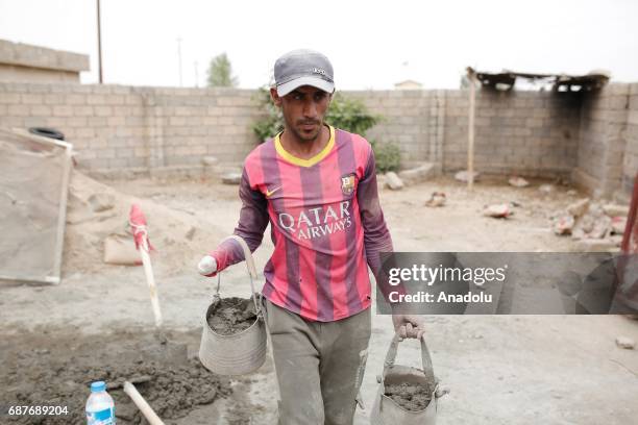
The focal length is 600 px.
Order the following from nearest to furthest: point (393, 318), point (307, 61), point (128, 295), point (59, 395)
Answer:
1. point (307, 61)
2. point (393, 318)
3. point (59, 395)
4. point (128, 295)

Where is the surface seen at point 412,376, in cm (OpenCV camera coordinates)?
(35, 62, 228)

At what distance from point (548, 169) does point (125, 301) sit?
1040 centimetres

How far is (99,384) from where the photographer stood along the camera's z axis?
8.18 ft

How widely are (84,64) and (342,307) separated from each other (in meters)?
15.0

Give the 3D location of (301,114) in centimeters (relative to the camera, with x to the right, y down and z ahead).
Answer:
(-6, -33, 199)

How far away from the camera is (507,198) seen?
449 inches

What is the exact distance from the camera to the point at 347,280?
2115 millimetres

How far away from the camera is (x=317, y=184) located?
2043 millimetres

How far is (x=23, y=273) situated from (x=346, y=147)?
4609 millimetres

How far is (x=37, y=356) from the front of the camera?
12.9ft

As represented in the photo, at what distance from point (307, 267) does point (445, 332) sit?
9.08 ft

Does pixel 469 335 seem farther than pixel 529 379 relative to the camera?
Yes

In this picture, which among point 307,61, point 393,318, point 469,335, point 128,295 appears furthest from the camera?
point 128,295

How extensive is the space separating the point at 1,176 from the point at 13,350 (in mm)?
2583

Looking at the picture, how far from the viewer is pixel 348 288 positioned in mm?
2115

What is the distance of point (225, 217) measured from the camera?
9180 millimetres

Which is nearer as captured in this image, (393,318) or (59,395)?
(393,318)

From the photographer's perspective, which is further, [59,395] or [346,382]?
[59,395]

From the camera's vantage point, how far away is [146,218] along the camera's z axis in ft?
22.0

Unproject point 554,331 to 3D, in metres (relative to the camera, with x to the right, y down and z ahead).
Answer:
(1.81, 0.92, 4.63)

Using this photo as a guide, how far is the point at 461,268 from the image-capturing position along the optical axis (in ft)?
21.5

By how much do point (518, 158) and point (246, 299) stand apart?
1190 cm
